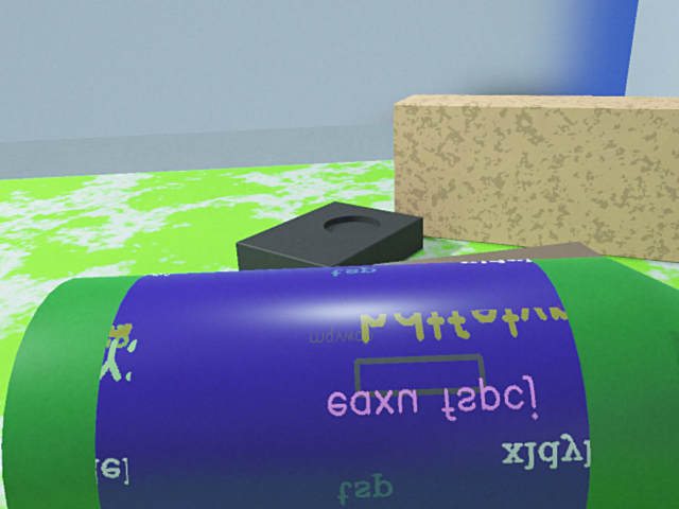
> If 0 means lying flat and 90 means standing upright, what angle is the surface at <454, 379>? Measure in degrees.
47°.
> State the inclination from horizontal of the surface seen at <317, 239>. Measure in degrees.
0°.
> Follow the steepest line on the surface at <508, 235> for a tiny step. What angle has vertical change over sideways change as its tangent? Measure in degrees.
90°.
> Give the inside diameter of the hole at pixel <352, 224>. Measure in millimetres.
26 mm.
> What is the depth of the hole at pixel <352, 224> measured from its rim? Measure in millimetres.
3 mm.
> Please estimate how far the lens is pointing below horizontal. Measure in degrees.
22°.
